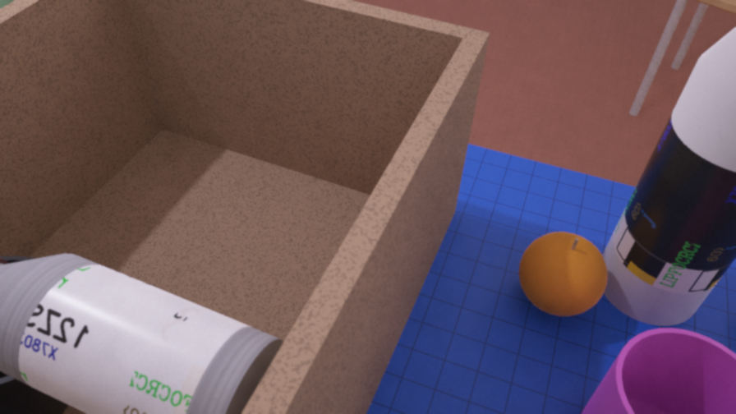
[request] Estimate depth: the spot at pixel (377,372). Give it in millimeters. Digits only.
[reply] 380
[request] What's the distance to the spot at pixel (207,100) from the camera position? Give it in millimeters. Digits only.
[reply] 521
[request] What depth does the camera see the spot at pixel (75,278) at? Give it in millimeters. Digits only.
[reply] 265
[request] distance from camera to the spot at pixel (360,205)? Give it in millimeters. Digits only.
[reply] 511
